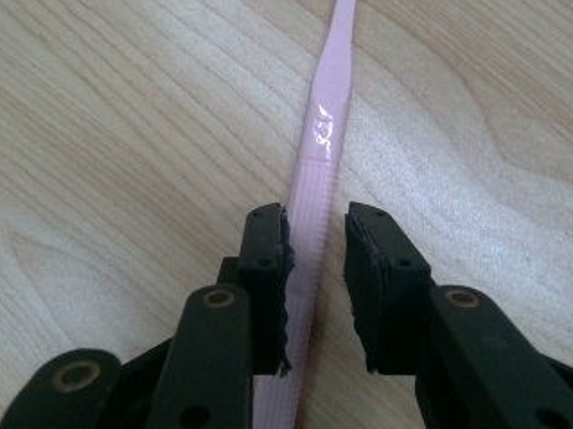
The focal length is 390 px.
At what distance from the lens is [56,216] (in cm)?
12.9

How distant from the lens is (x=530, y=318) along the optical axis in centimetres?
11.3

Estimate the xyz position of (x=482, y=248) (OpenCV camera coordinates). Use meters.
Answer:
(0.058, 0.010, 0.115)

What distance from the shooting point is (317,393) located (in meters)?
0.117

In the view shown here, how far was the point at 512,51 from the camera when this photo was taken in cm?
11.8

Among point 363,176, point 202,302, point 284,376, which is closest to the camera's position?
point 202,302

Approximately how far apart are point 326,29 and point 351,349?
10.0 cm

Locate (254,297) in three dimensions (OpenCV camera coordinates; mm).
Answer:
(-6, 16, 75)

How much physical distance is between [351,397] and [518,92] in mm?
104

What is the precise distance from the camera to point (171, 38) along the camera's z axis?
0.129 meters

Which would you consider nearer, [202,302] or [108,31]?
[202,302]

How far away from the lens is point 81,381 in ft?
0.180

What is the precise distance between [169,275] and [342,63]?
0.280ft

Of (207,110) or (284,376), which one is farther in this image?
(207,110)

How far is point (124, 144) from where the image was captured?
12.8 centimetres

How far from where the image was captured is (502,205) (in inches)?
4.55

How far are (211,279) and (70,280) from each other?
0.156 feet

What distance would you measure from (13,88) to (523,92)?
0.167 meters

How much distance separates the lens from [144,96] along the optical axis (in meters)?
0.128

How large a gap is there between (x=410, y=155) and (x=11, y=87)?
13.7 cm

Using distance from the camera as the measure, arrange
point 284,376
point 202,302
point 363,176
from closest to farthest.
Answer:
point 202,302, point 284,376, point 363,176

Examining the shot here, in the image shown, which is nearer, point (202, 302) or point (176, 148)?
point (202, 302)

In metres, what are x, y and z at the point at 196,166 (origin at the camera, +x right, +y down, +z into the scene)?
(-0.029, -0.016, 0.125)
